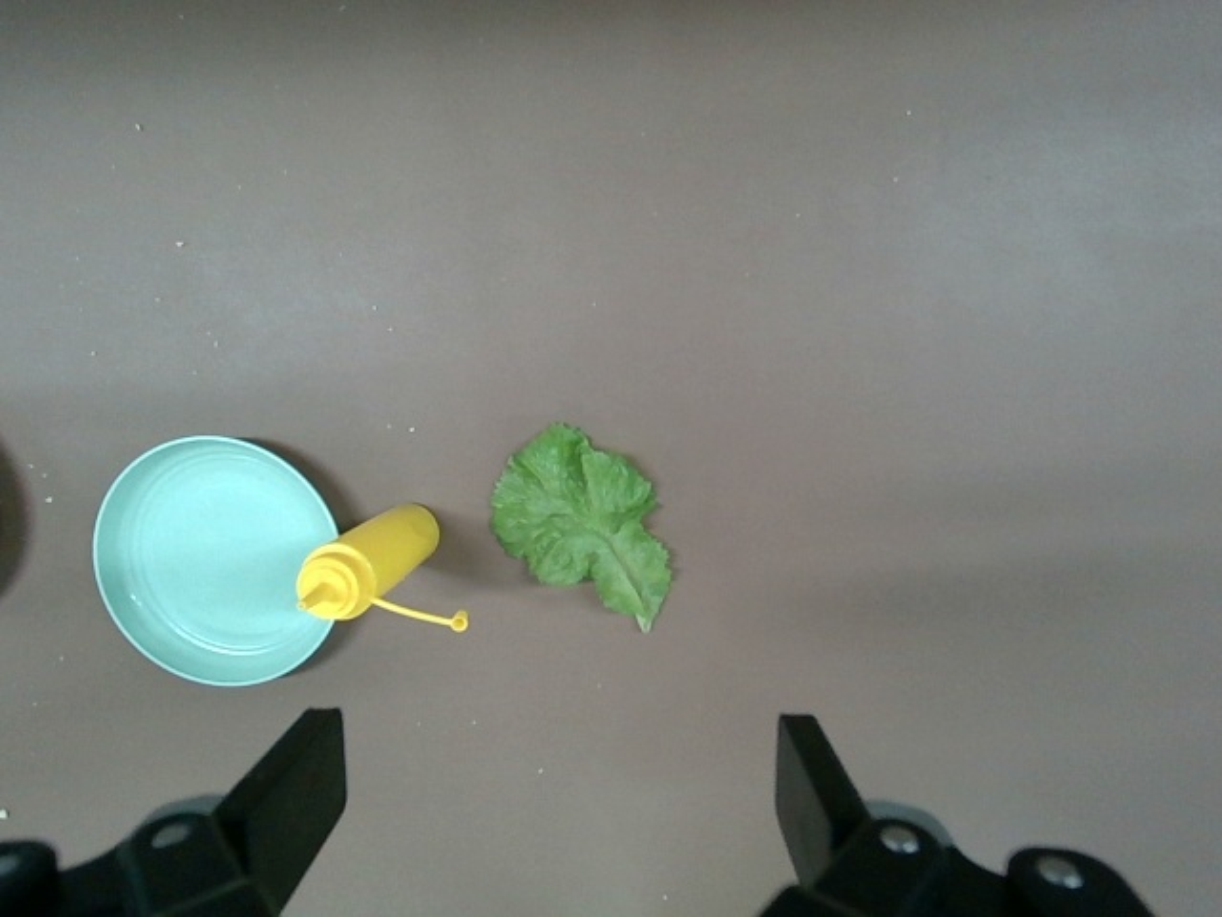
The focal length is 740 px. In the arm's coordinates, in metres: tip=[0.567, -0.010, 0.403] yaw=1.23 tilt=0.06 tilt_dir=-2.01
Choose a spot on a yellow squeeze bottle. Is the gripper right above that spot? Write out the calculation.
Yellow squeeze bottle: pixel (346, 577)
Where the gripper would land: (626, 485)
Gap right in the image ≈ -0.158 m
Gap up in the image ≈ -0.036 m
Image right, in the arm's axes = (cos(yaw), sin(yaw)) = (cos(1.23), sin(1.23)) = (0.334, 0.942)
Image up, in the arm's axes = (-sin(yaw), cos(yaw)) = (-0.942, 0.334)
Move = gap right · image right + gap up · image up = -0.158 · (0.334, 0.942) + (-0.036) · (-0.942, 0.334) = (-0.019, -0.161) m
Goal = tip + move = (0.567, -0.010) + (-0.019, -0.161) = (0.548, -0.171) m
Distance to move = √((-0.019)² + (-0.161)²) = 0.162 m
Lined up (within 0.02 m)? 0.162 ≥ 0.02, so no
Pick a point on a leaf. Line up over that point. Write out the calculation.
Leaf: pixel (569, 501)
Where the gripper would land: (626, 485)
Gap right in the image ≈ -0.043 m
Gap up in the image ≈ -0.013 m
Image right, in the arm's axes = (cos(yaw), sin(yaw)) = (cos(1.23), sin(1.23)) = (0.334, 0.942)
Image up, in the arm's axes = (-sin(yaw), cos(yaw)) = (-0.942, 0.334)
Move = gap right · image right + gap up · image up = -0.043 · (0.334, 0.942) + (-0.013) · (-0.942, 0.334) = (-0.002, -0.045) m
Goal = tip + move = (0.567, -0.010) + (-0.002, -0.045) = (0.565, -0.055) m
Distance to move = √((-0.002)² + (-0.045)²) = 0.045 m
Already lined up (within 0.02 m)? 0.045 ≥ 0.02, so no
